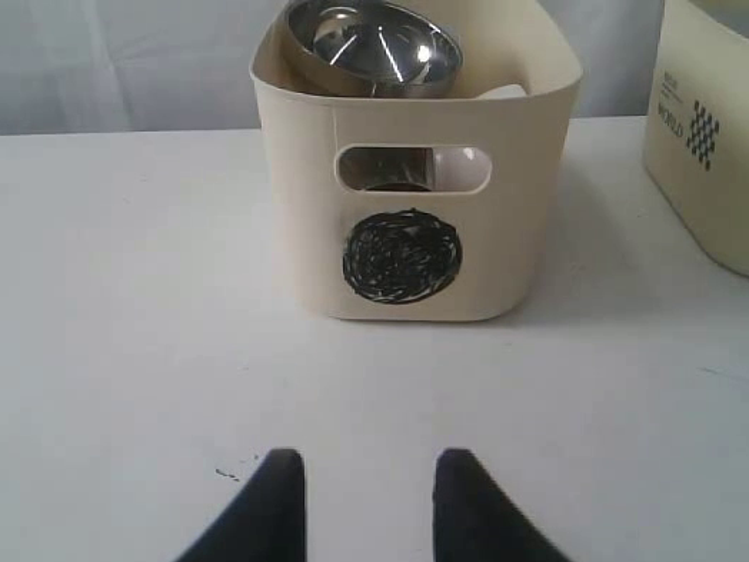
the circle-marked bin at <443, 256> offset from the jaw tips along pointing direction (inches)	10
lateral and vertical end effector move to the shiny steel bowl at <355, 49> (inches; use signs: + is left and up)	0, 3
fingertips to the shiny steel bowl along approach axis (inches)	16
